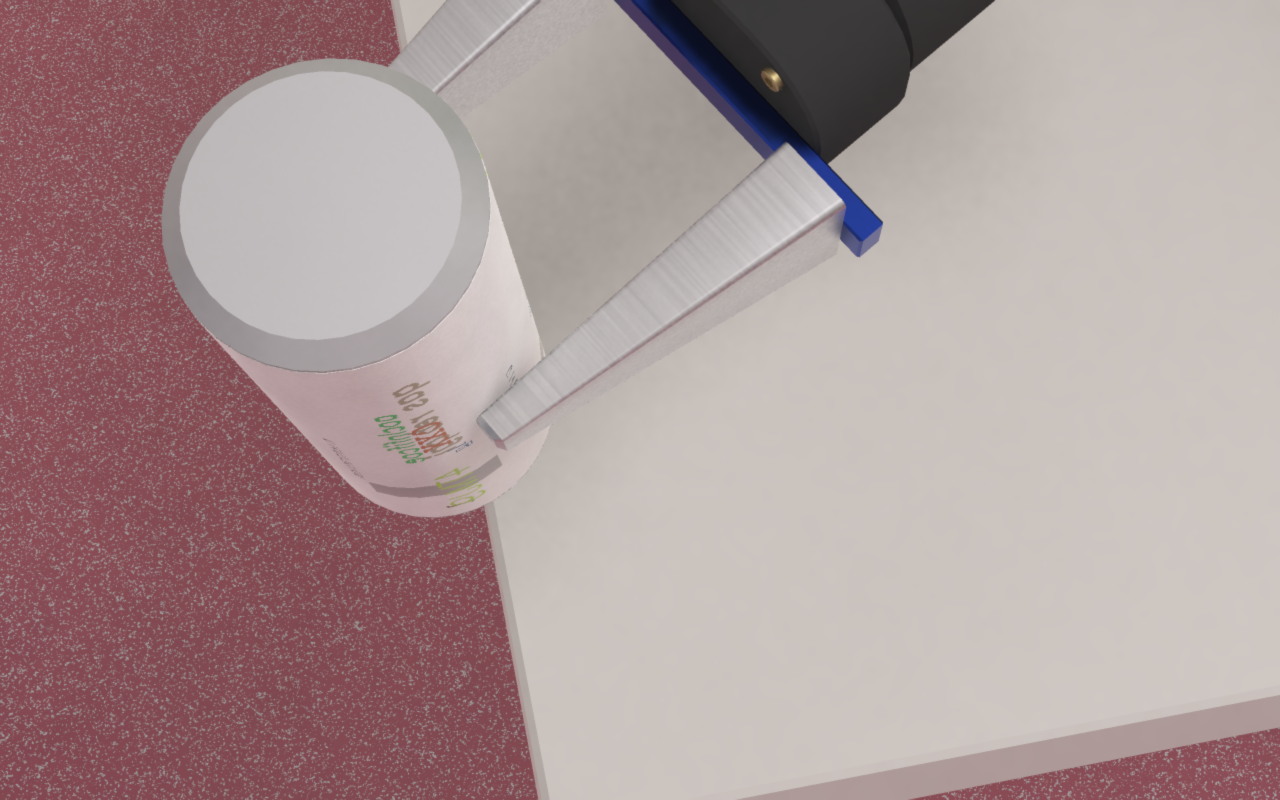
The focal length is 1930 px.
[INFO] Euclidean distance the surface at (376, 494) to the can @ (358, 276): 113 millimetres.
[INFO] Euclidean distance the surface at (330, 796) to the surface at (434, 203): 1103 millimetres.
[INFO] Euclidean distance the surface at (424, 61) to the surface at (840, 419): 235 millimetres.
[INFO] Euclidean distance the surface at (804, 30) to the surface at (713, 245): 43 millimetres.
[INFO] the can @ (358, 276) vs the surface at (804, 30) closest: The can @ (358, 276).
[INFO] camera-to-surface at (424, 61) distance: 372 millimetres.
